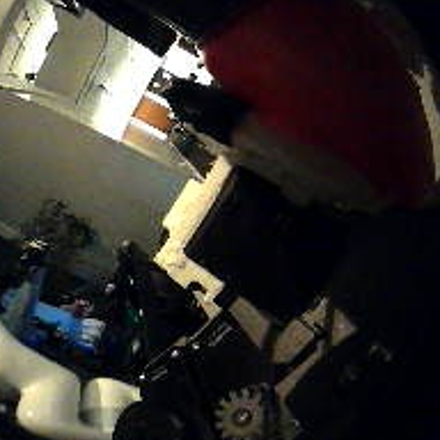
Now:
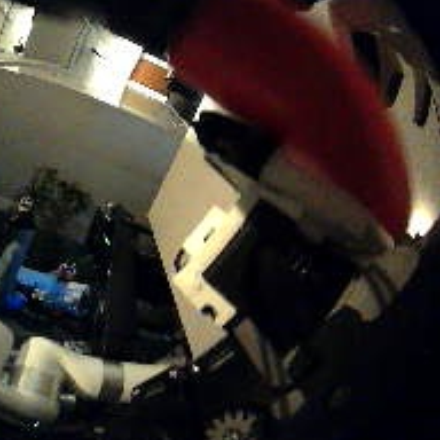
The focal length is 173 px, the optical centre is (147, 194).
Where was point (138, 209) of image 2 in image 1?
[148, 247]
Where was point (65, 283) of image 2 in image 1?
[80, 319]
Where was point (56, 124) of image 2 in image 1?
[67, 158]
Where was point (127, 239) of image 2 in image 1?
[146, 277]
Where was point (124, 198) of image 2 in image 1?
[132, 234]
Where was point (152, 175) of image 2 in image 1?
[156, 211]
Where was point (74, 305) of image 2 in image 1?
[91, 343]
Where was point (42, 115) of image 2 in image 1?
[54, 147]
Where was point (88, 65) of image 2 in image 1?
[95, 101]
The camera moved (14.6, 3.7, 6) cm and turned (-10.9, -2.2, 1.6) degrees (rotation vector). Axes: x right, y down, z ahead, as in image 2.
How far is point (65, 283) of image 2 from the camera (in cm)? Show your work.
In image 1: (80, 319)
Lens distortion: too large to triangulate
Estimated depth ≈ 86.7 cm
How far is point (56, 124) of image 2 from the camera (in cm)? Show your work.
In image 1: (67, 158)
Lens distortion: too large to triangulate
Estimated depth ≈ 164.7 cm
